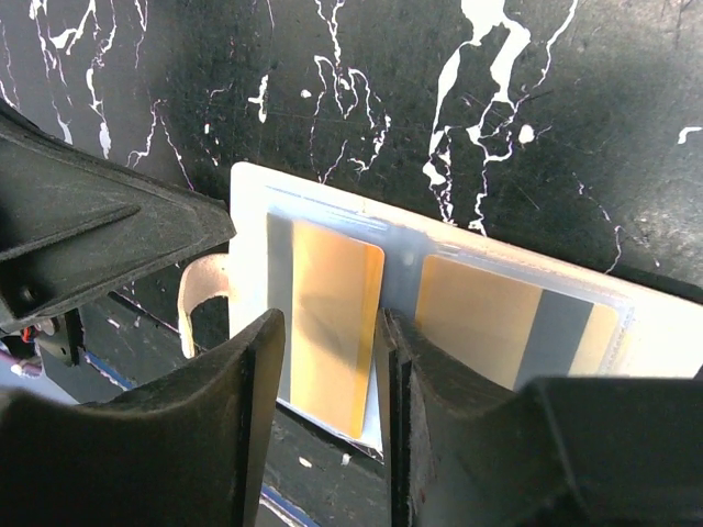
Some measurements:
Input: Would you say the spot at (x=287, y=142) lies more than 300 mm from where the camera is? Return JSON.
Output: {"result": false}
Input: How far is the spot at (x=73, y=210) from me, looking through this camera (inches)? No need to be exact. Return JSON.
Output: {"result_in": 6}
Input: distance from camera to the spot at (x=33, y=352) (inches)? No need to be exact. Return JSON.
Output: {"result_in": 14}
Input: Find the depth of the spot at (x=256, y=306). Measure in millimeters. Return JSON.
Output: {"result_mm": 191}
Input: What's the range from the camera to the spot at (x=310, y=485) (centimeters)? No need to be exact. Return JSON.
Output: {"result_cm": 22}
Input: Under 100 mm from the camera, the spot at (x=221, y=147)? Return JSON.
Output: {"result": false}
